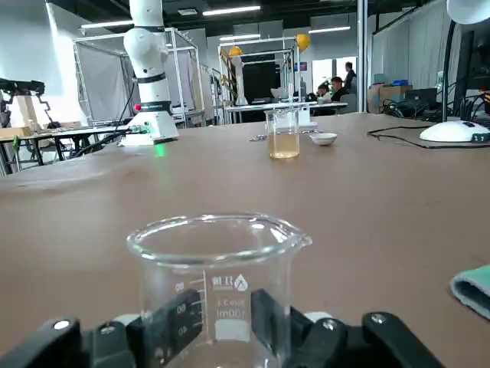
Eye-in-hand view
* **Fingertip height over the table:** 3 centimeters
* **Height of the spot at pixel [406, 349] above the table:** 5 centimeters
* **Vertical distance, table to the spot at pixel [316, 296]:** 0 centimeters
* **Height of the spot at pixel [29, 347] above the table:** 6 centimeters
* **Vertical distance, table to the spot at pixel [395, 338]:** 5 centimeters
